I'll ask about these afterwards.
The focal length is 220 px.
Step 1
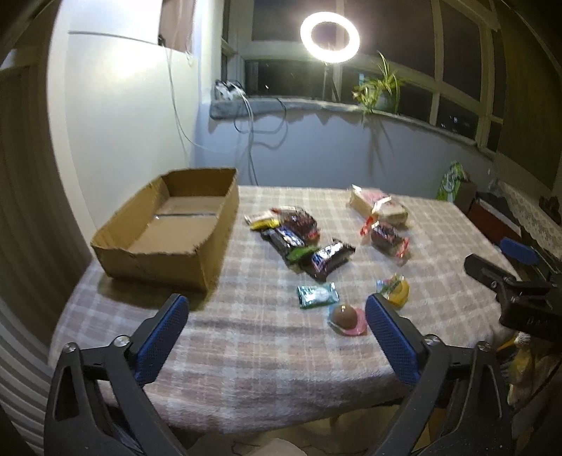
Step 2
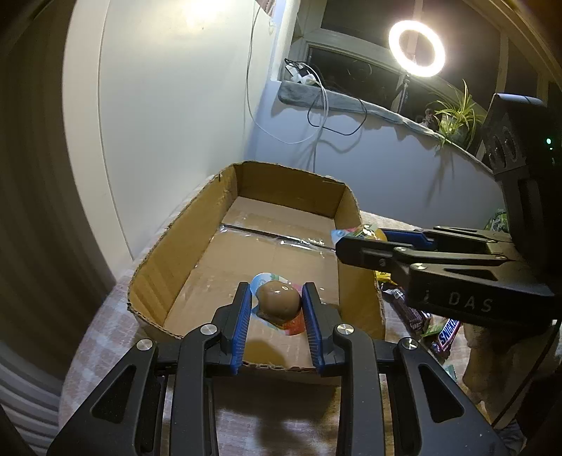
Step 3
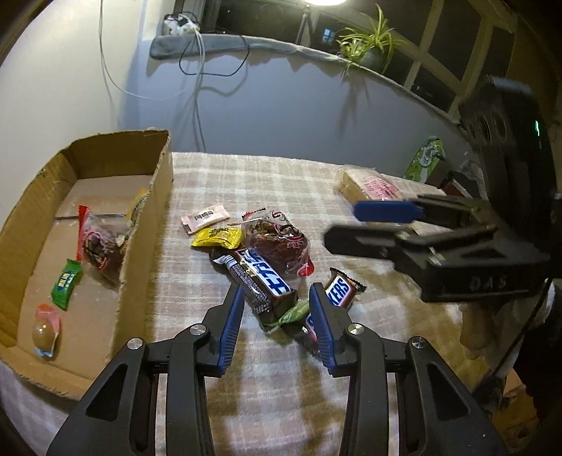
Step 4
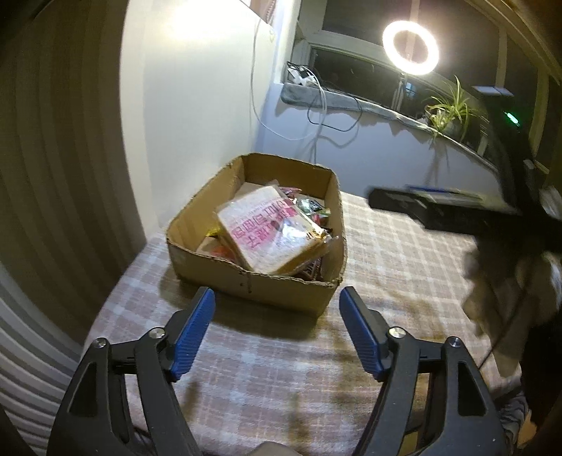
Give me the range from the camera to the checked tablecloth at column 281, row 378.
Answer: About 15.7 centimetres
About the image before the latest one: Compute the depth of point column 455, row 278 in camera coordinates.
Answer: About 6.7 centimetres
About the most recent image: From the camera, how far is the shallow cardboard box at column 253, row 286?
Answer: About 18.3 centimetres
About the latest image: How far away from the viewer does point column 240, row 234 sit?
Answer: About 22.2 centimetres
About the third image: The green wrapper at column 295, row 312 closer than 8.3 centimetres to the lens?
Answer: Nope
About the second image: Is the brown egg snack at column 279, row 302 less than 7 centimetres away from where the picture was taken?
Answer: Nope
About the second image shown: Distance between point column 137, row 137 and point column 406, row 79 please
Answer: About 94.6 centimetres
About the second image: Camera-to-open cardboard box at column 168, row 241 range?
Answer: About 16.4 centimetres
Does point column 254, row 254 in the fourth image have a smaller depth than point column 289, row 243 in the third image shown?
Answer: Nope
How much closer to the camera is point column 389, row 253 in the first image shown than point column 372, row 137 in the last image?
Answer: 38.4 centimetres
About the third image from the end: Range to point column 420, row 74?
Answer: About 55.3 centimetres
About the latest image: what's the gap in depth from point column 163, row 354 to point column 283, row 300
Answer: About 12.7 centimetres
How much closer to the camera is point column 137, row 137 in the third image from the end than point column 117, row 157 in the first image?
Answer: 15.3 centimetres
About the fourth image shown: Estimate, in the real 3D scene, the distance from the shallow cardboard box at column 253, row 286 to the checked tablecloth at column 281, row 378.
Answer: About 8.7 centimetres
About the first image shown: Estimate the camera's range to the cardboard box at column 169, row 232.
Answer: About 33.0 centimetres
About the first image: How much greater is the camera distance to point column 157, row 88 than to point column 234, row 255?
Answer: About 10.7 centimetres
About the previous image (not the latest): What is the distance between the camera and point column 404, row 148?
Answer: About 78.9 centimetres
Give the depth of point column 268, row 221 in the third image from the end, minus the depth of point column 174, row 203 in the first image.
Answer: -11.3 centimetres
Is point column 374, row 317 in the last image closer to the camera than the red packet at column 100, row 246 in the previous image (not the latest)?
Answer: Yep
